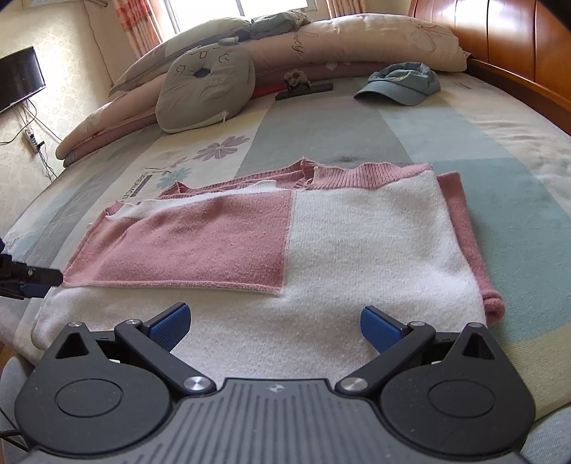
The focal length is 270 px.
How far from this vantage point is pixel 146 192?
428mm

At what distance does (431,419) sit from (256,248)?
0.599 feet

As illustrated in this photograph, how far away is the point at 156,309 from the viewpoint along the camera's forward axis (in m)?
0.199

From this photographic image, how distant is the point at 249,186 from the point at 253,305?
0.160m

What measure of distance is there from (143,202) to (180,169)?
0.139 m

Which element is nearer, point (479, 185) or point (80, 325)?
point (80, 325)

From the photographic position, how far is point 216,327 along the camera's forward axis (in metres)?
0.176

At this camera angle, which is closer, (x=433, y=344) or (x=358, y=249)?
(x=433, y=344)

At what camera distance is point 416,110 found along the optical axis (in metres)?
0.416

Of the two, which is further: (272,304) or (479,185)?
(479,185)

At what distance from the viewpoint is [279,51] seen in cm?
65.6

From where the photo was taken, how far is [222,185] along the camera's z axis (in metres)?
0.347

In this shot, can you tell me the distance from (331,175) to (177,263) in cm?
17.6

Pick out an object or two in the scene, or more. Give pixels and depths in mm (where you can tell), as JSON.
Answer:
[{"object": "bed", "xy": [482, 143], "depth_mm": 288}, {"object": "blue cap", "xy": [400, 84], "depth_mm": 459}, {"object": "grey cushion", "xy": [205, 93], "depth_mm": 602}, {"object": "dark clip", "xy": [303, 89], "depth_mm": 637}, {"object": "wall television", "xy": [18, 79]}]

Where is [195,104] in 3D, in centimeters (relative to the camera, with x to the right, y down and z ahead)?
(-21.8, -37.3, 61.0)

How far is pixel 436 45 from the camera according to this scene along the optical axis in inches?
21.63

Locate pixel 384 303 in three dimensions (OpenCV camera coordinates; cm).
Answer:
(6.6, 3.6, 15.2)

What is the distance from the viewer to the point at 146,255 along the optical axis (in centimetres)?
24.2
